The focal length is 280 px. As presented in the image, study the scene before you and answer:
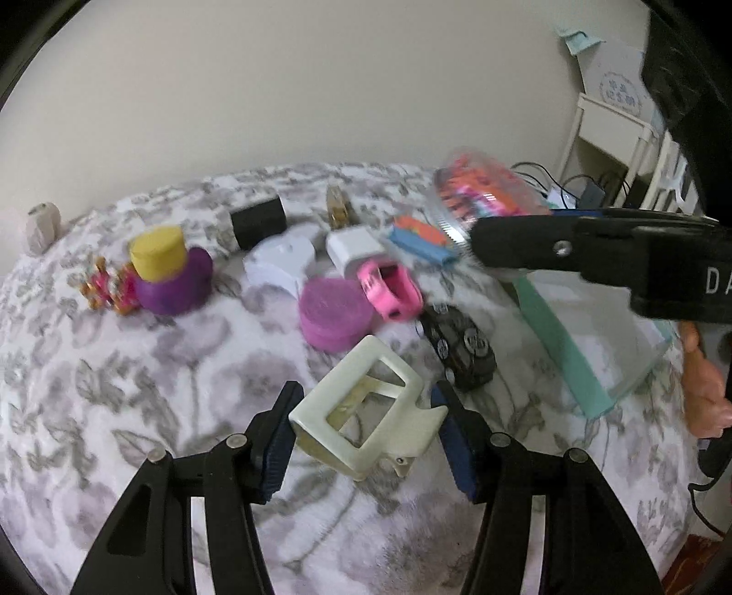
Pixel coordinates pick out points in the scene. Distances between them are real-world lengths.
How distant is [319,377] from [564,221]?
155 mm

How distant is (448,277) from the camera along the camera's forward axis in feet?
0.818

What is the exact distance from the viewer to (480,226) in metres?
0.092

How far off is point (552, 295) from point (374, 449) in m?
0.211

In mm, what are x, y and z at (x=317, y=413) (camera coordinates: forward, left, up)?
(91, 16, -33)

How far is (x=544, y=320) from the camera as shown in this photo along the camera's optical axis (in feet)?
0.654

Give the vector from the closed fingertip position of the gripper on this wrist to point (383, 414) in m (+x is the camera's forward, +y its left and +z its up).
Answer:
(0.031, -0.012, -0.025)

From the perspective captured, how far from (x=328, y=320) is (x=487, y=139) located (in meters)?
0.545

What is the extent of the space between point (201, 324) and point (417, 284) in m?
0.181

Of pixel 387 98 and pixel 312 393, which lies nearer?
pixel 312 393

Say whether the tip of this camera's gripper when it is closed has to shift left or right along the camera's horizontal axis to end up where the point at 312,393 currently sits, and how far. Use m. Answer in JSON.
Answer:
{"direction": "left", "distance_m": 0.018}

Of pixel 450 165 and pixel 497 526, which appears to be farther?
pixel 450 165

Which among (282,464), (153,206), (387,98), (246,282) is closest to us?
(282,464)

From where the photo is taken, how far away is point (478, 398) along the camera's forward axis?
172 millimetres

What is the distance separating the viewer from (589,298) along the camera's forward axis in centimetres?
21.7

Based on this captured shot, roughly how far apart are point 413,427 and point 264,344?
0.414 ft

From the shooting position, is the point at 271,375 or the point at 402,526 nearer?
the point at 402,526

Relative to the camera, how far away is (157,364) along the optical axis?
163mm

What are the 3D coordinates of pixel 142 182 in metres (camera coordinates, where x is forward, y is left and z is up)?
(0.371, 0.430, 0.255)

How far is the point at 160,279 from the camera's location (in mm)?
164

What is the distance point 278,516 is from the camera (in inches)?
4.52

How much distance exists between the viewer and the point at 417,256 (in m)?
0.264

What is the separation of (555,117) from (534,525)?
74.3 centimetres

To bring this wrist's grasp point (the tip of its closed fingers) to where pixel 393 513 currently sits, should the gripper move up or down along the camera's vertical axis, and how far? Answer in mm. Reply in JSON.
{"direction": "down", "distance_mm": 71}

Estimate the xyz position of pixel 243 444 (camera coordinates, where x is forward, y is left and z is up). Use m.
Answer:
(0.071, 0.036, -0.038)

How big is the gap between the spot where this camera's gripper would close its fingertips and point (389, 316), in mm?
63

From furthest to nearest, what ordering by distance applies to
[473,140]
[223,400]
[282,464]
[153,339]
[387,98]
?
[473,140] → [387,98] → [153,339] → [223,400] → [282,464]
